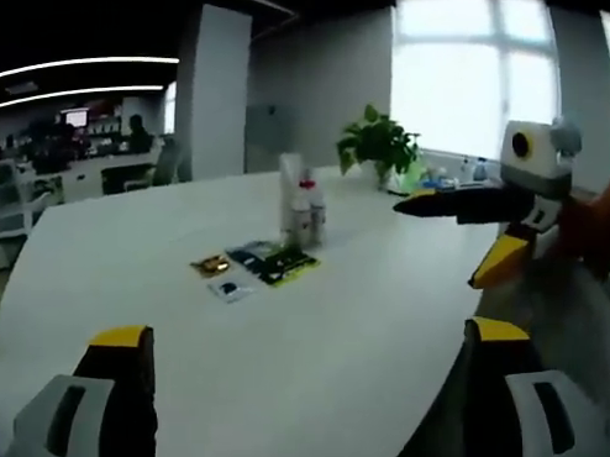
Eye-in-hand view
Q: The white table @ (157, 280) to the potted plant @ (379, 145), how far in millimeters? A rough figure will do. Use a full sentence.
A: The Euclidean distance from the white table @ (157, 280) to the potted plant @ (379, 145) measures 1028 millimetres.
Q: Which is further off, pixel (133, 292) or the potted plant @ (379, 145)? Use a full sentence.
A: Comparing how far pixel (133, 292) and the potted plant @ (379, 145) are from the camera, the farther is the potted plant @ (379, 145).
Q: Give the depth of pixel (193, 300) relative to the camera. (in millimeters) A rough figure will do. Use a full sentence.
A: The camera is separated from pixel (193, 300) by 345 millimetres.
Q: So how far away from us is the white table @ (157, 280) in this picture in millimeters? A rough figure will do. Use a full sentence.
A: The distance from the camera to the white table @ (157, 280) is 377 millimetres.
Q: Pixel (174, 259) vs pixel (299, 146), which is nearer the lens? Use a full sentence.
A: Depth-wise, of pixel (174, 259) and pixel (299, 146), the nearer is pixel (174, 259).
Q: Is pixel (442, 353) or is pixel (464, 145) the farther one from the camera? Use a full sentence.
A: Of pixel (442, 353) and pixel (464, 145), the more distant from the viewpoint is pixel (464, 145).
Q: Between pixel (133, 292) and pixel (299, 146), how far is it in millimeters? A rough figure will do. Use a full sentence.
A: Measured in 3D, the distance from pixel (299, 146) to pixel (133, 292) is 3132 millimetres.
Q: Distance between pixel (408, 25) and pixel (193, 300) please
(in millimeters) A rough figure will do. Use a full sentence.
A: The straight-line distance between pixel (408, 25) and pixel (193, 300) is 2971 millimetres.
